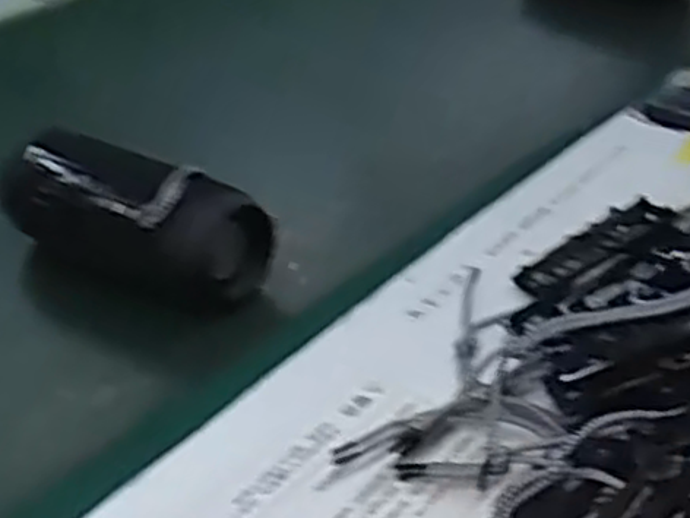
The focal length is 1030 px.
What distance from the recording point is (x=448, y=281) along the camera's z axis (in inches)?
21.65

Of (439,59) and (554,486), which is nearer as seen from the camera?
(554,486)

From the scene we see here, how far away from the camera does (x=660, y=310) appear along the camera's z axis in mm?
465

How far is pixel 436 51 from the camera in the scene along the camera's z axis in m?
0.882

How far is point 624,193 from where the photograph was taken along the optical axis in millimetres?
599

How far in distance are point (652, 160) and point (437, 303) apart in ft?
0.635

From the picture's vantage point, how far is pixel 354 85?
903mm

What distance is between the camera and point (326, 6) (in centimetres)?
89.6

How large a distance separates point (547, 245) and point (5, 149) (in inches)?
18.41

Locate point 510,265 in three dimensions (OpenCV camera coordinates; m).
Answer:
(0.090, 0.004, 0.557)

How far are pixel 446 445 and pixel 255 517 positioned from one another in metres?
0.091

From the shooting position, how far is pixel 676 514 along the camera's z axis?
0.379 metres

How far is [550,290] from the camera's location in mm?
526

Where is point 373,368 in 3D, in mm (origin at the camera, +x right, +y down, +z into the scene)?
(14, 53, 500)

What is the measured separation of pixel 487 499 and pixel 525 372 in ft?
0.213

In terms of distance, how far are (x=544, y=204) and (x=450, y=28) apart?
318 millimetres

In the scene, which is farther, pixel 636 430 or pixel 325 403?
pixel 325 403

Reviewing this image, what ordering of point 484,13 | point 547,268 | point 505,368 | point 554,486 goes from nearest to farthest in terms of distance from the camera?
1. point 554,486
2. point 505,368
3. point 547,268
4. point 484,13

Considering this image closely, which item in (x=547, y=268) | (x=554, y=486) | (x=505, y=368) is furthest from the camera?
(x=547, y=268)

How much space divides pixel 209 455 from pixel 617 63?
540 millimetres

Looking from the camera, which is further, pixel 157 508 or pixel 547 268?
pixel 547 268

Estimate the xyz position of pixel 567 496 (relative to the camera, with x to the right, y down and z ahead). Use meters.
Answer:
(0.092, 0.098, 0.420)

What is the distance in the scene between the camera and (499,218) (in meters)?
0.591
